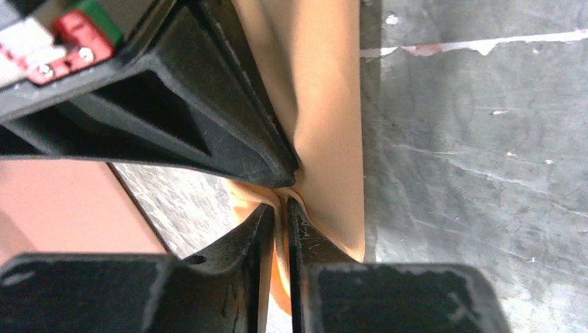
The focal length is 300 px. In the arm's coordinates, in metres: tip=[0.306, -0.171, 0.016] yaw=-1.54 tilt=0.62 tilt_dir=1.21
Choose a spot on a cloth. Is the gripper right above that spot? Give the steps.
Cloth: at (301, 31)
Spot straight below the gripper: (281, 203)
Offset right in the picture ≈ 0.008 m
Offset up in the picture ≈ 0.081 m
Picture right, in the arm's axes = (cos(yaw), sin(yaw)) = (cos(-1.54), sin(-1.54)) = (0.031, -1.000)
Picture up, in the arm's axes = (-sin(yaw), cos(yaw)) = (1.000, 0.031)
Move = offset right × picture right + offset up × picture up = 0.008 × (0.031, -1.000) + 0.081 × (1.000, 0.031) = (0.081, -0.005) m
Goal = tip + move = (0.306, -0.171) + (0.081, -0.005) = (0.387, -0.176) m
Length of the move = √(0.081² + (-0.005)²) = 0.081 m
Lined up (within 0.02 m)? 0.081 ≥ 0.02, so no
